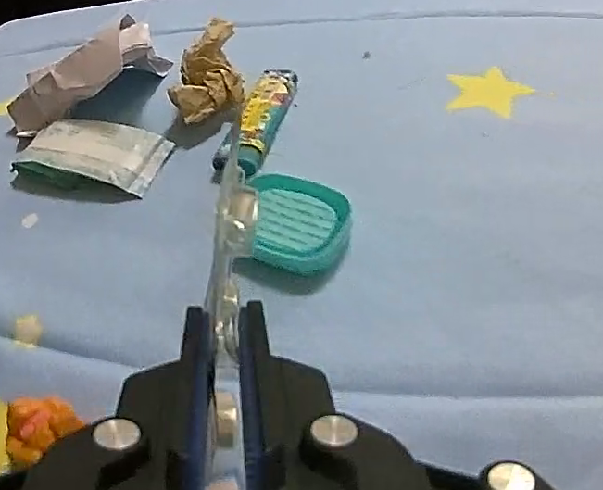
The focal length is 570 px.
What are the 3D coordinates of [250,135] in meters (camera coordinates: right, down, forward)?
(-0.025, -0.053, 0.275)

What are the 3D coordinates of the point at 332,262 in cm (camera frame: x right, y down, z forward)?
(1.2, 0.7, 23.0)

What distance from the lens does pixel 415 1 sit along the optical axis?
36.5cm

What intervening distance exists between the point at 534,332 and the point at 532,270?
0.028 meters

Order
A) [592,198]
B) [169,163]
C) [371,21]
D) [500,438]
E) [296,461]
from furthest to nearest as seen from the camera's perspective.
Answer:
[371,21], [169,163], [592,198], [500,438], [296,461]

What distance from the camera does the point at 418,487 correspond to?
6.7 cm

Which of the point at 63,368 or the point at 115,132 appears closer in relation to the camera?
the point at 63,368

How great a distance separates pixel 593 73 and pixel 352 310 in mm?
202

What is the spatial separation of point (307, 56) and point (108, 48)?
0.400 ft

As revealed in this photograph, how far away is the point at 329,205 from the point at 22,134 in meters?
0.209

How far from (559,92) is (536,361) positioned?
0.161 metres

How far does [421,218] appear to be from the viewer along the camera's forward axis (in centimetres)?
23.8

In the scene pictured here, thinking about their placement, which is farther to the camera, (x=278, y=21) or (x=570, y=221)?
(x=278, y=21)

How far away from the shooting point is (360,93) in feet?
0.993

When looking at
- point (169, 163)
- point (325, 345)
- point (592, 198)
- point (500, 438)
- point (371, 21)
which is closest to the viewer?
point (500, 438)

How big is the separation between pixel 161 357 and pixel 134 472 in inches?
5.69

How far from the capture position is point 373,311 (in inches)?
8.36

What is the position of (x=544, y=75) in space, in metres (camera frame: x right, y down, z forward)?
(0.139, -0.090, 0.290)

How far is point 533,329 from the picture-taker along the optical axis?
0.195 meters

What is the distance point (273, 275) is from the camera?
0.758ft

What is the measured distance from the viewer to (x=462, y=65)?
30.7 cm

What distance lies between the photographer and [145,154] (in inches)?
11.24

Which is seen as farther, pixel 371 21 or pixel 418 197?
pixel 371 21
